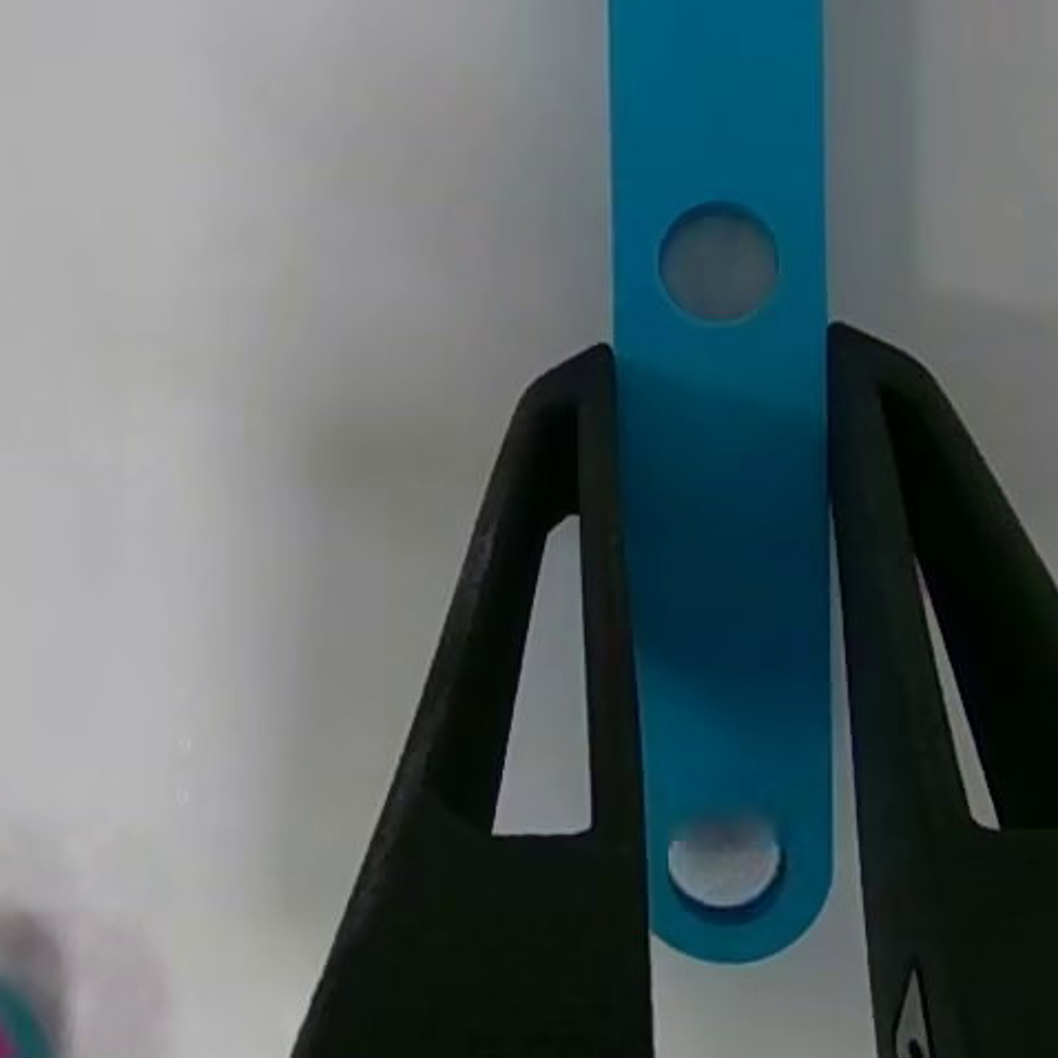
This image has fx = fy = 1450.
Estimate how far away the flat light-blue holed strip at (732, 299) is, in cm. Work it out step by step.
Real size ~ 1.8 cm
Edges: (613, 301), (825, 299)
Size in the image = sqrt((825 - 613)**2 + (301 - 299)**2) = 212 px
Depth = focal length * real size / size in the image = 1450 * 1.8 / 212 = 12.3 cm
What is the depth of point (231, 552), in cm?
13.5
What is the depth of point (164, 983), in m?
0.136
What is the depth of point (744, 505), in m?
0.121
